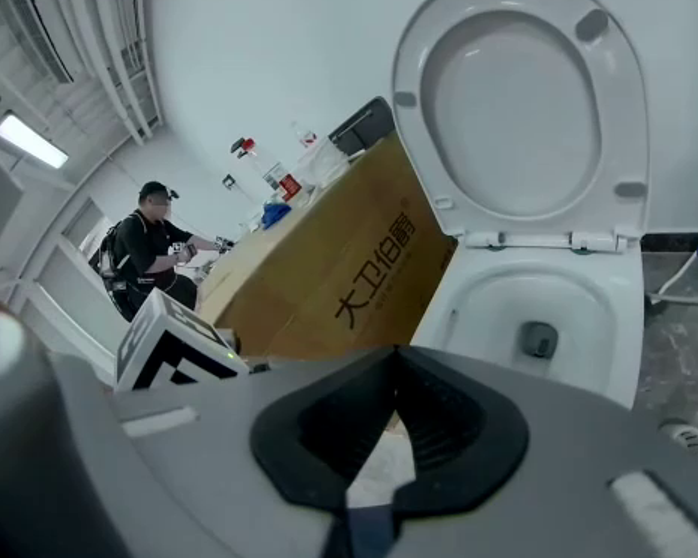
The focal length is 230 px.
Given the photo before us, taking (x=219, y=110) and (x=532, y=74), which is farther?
(x=219, y=110)

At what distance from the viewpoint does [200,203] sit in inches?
121.35

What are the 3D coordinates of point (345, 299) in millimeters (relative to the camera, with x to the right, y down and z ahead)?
(-7, 47, 537)

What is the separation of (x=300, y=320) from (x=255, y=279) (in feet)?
0.413

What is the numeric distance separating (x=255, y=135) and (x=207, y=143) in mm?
1081

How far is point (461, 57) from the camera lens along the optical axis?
17.5 centimetres

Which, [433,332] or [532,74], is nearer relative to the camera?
[532,74]

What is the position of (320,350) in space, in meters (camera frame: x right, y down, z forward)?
(-0.066, 0.160, 0.519)

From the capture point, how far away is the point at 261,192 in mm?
2064

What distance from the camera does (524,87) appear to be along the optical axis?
15.3 cm

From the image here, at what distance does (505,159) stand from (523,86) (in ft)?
0.357

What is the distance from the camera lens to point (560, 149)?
0.175 meters

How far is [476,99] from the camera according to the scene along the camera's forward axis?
0.678 ft

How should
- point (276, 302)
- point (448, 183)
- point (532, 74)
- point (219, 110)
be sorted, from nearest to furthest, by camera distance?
point (532, 74) → point (448, 183) → point (276, 302) → point (219, 110)

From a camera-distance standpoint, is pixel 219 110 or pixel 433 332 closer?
pixel 433 332

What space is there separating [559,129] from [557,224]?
0.153 m

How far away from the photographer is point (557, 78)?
0.118 metres

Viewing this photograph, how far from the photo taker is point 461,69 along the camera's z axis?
0.188 m

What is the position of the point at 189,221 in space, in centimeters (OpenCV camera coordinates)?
(-257.5, -81.1, 331.7)

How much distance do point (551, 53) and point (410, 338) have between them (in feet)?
2.347

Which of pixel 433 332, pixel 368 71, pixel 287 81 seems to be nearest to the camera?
pixel 433 332

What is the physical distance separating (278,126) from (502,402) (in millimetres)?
1309

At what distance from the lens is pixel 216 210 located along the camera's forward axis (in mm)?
3059
